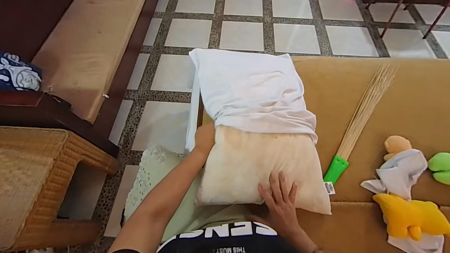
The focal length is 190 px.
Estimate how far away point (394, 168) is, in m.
0.588
